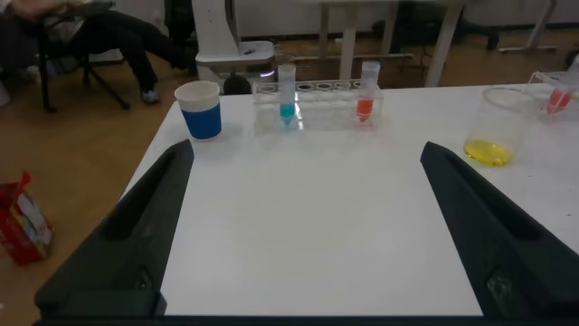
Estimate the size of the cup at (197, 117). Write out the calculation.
Actual size: about 10.5 cm
Edge pixels: (196, 82), (199, 139)
Apparent size = sqrt((199 - 196)^2 + (139 - 82)^2) = 57 px
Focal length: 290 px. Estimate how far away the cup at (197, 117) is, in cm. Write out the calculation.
Depth = focal length * actual size / apparent size = 290 * 10.5 / 57 = 53.4 cm
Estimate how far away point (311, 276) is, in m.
0.341
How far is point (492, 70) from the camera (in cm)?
252.5
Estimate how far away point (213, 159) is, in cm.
51.2
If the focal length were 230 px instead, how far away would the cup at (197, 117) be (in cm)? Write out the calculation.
Depth = focal length * actual size / apparent size = 230 * 10.5 / 57 = 42.4 cm
